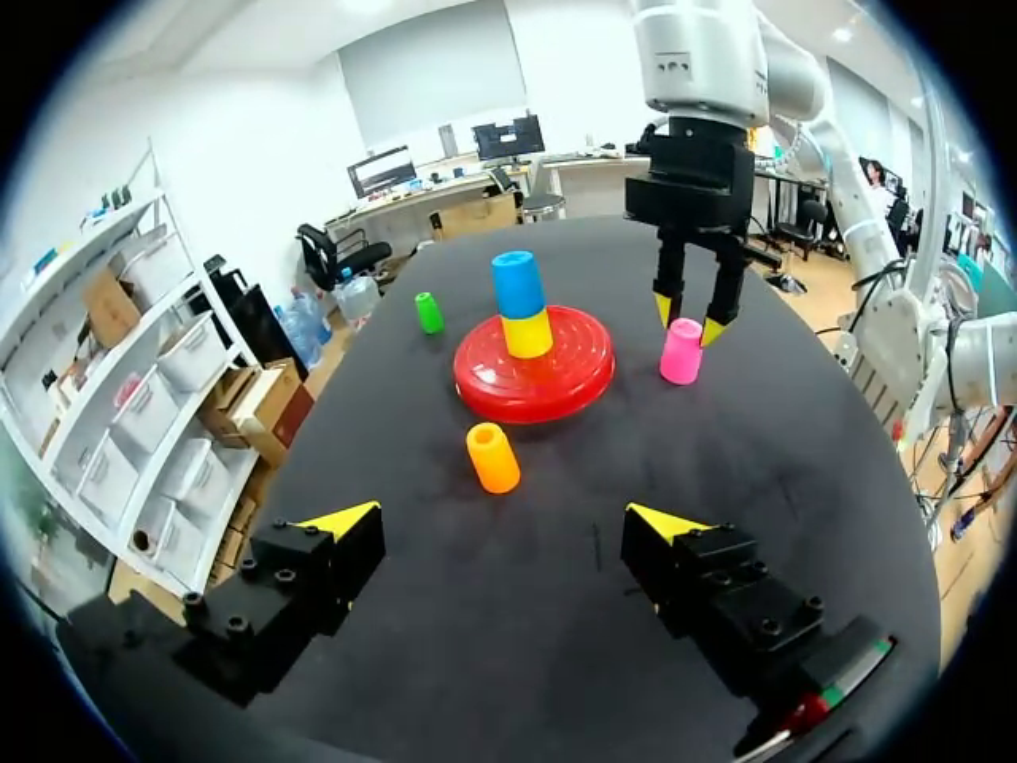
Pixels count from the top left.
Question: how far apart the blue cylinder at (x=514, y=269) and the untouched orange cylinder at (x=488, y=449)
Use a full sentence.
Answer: The actual distance between the blue cylinder at (x=514, y=269) and the untouched orange cylinder at (x=488, y=449) is close to 15.7cm.

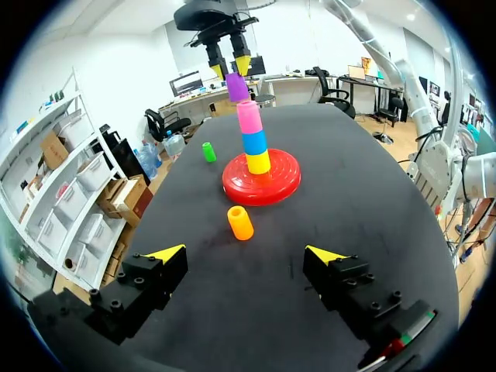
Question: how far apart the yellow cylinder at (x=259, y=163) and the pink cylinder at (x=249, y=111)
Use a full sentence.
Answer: The actual distance between the yellow cylinder at (x=259, y=163) and the pink cylinder at (x=249, y=111) is close to 10.5cm.

